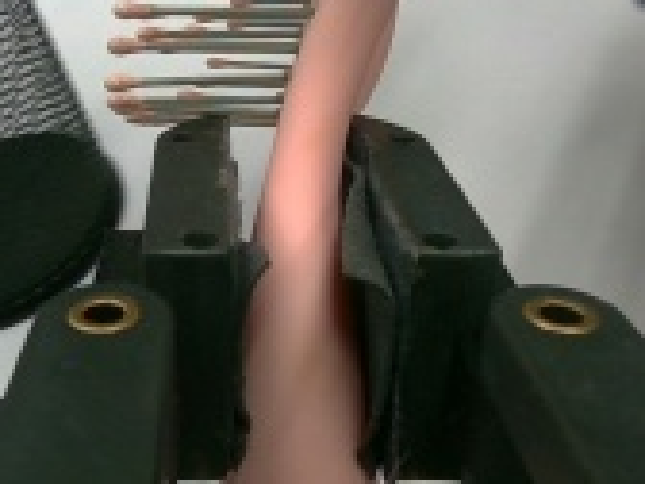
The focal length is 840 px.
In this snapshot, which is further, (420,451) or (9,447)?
(420,451)

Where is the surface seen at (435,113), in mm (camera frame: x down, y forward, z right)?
(-39, 257, 33)

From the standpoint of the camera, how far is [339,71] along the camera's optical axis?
3.94 inches

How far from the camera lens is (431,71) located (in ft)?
0.89

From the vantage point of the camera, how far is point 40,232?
22.4 cm

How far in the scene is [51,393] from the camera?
0.06 meters

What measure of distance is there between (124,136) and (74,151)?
0.05m

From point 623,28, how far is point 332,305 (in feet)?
0.70

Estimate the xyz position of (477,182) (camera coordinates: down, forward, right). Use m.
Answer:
(-0.016, 0.234, 0.042)

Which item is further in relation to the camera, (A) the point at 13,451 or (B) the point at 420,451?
(B) the point at 420,451

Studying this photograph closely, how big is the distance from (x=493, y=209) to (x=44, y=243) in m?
0.12

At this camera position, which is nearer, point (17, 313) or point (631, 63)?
point (17, 313)

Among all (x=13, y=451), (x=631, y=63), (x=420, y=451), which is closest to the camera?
(x=13, y=451)

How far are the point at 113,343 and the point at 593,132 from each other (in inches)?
7.78

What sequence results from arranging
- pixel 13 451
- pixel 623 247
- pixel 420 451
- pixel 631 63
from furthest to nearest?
pixel 631 63 > pixel 623 247 > pixel 420 451 > pixel 13 451

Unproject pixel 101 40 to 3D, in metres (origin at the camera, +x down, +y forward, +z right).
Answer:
(-0.081, 0.324, -0.088)

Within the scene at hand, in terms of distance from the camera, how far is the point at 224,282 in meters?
0.08

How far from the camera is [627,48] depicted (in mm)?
261

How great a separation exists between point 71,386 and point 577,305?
0.148ft

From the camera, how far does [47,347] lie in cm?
6.8

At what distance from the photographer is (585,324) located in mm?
76

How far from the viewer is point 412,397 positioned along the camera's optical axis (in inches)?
3.13

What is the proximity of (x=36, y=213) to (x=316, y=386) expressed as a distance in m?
0.16
